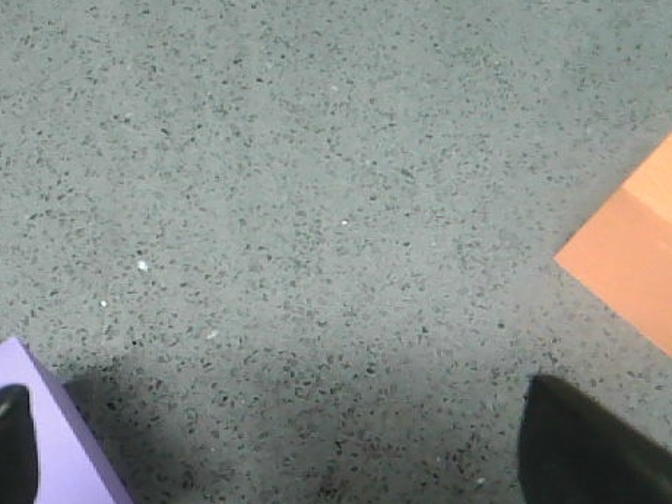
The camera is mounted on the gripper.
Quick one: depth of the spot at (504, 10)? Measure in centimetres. 35.6 centimetres.
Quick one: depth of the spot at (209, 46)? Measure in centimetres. 32.7 centimetres.
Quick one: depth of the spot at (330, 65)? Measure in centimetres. 33.1 centimetres.
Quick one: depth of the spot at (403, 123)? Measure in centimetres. 32.3 centimetres.
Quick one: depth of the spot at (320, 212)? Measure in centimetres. 30.0 centimetres.
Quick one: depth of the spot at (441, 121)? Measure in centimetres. 32.6 centimetres.
